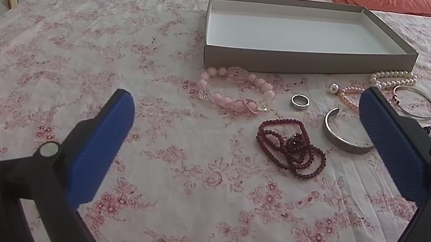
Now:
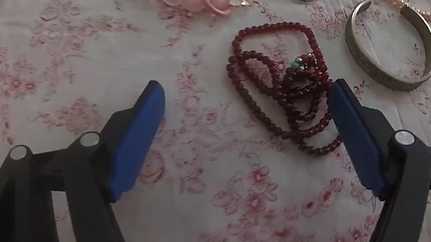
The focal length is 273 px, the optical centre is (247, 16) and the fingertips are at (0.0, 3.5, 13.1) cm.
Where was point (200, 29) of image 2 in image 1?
[241, 120]
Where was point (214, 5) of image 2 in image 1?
[250, 108]
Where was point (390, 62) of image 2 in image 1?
[350, 139]
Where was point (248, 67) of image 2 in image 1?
[267, 138]
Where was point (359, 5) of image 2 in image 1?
[330, 111]
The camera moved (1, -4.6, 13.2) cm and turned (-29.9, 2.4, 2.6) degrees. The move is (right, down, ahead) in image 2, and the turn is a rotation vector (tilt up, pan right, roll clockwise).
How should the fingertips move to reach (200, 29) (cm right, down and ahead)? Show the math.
In image 1: (241, 120)
Lens distortion: too large to triangulate
Depth ≈ 14.9 cm
Right of the camera = (x − centre x) × depth ÷ focal length = (200 − 247) × 14.9 ÷ 273 = -2.6 cm
Down from the camera = (y − centre y) × depth ÷ focal length = (29 − 16) × 14.9 ÷ 273 = 0.7 cm
From the fingertips = (right, down, depth) − fingertips = (-2.6, 0.7, 14.9) − (0.0, 3.5, 13.1) = (-2.6, -2.8, 1.8) cm
Is that point where the fingertips would close? no
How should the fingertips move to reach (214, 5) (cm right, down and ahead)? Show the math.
In image 1: (250, 108)
Lens distortion: too large to triangulate
Depth ≈ 15.3 cm
Right of the camera = (x − centre x) × depth ÷ focal length = (214 − 247) × 15.3 ÷ 273 = -1.8 cm
Down from the camera = (y − centre y) × depth ÷ focal length = (5 − 16) × 15.3 ÷ 273 = -0.6 cm
From the fingertips = (right, down, depth) − fingertips = (-1.8, -0.6, 15.3) − (0.0, 3.5, 13.1) = (-1.8, -4.1, 2.2) cm
Is that point where the fingertips would close? no
